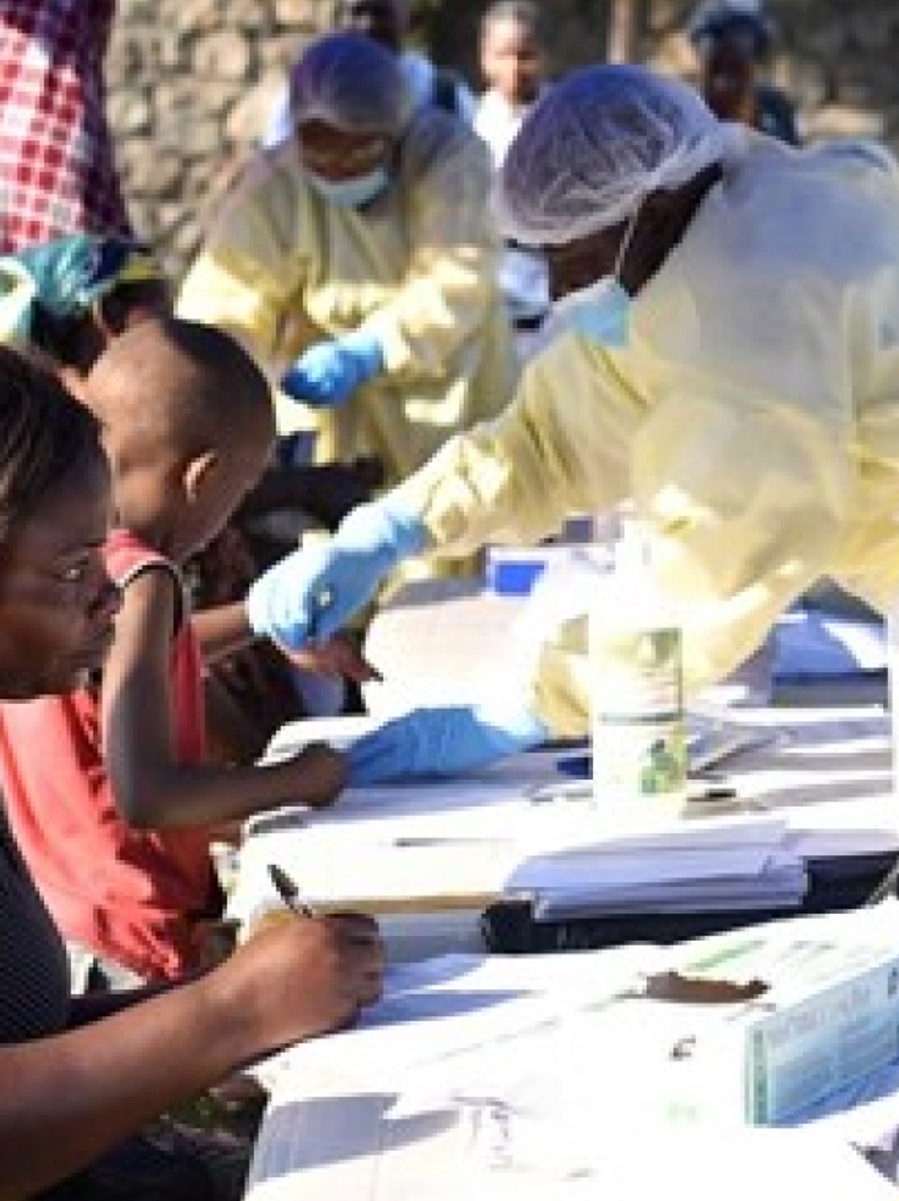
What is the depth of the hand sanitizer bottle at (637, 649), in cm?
302.3
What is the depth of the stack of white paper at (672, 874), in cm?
276.5
